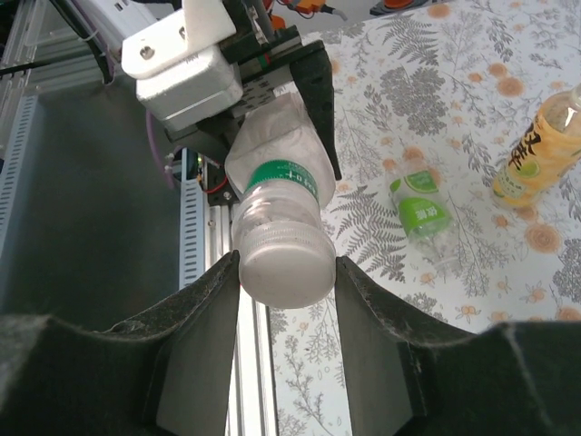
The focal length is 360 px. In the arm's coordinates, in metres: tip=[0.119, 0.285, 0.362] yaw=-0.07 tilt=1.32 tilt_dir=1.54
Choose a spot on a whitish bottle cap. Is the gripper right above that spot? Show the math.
Whitish bottle cap: pixel (282, 272)
Spot straight below the gripper: (288, 262)
Error right in the picture ≈ -0.001 m
Error up in the picture ≈ -0.007 m
Picture right, in the arm's axes = (cos(yaw), sin(yaw)) = (cos(-0.07), sin(-0.07)) = (0.998, -0.070)
Picture up, in the arm's axes = (-sin(yaw), cos(yaw)) = (0.070, 0.998)
Move = error right · picture right + error up · picture up = -0.001 · (0.998, -0.070) + (-0.007) · (0.070, 0.998) = (-0.001, -0.007) m
New position = tip + move = (0.119, 0.285) + (-0.001, -0.007) = (0.118, 0.278) m
Length of the move = √((-0.001)² + (-0.007)²) = 0.007 m
Lined up (within 0.02 m)? 0.007 < 0.02, so yes
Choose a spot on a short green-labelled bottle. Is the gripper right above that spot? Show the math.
Short green-labelled bottle: pixel (420, 207)
Spot straight below the gripper: (288, 262)
Error right in the picture ≈ 0.124 m
Error up in the picture ≈ 0.163 m
Picture right, in the arm's axes = (cos(yaw), sin(yaw)) = (cos(-0.07), sin(-0.07)) = (0.998, -0.070)
Picture up, in the arm's axes = (-sin(yaw), cos(yaw)) = (0.070, 0.998)
Move = error right · picture right + error up · picture up = 0.124 · (0.998, -0.070) + 0.163 · (0.070, 0.998) = (0.135, 0.154) m
New position = tip + move = (0.119, 0.285) + (0.135, 0.154) = (0.254, 0.439) m
Length of the move = √(0.135² + 0.154²) = 0.205 m
Lined up (within 0.02 m)? 0.205 ≥ 0.02, so no
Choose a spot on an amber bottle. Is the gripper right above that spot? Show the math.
Amber bottle: pixel (536, 150)
Spot straight below the gripper: (288, 262)
Error right in the picture ≈ 0.235 m
Error up in the picture ≈ 0.184 m
Picture right, in the arm's axes = (cos(yaw), sin(yaw)) = (cos(-0.07), sin(-0.07)) = (0.998, -0.070)
Picture up, in the arm's axes = (-sin(yaw), cos(yaw)) = (0.070, 0.998)
Move = error right · picture right + error up · picture up = 0.235 · (0.998, -0.070) + 0.184 · (0.070, 0.998) = (0.247, 0.167) m
New position = tip + move = (0.119, 0.285) + (0.247, 0.167) = (0.366, 0.452) m
Length of the move = √(0.247² + 0.167²) = 0.298 m
Lined up (within 0.02 m)? 0.298 ≥ 0.02, so no
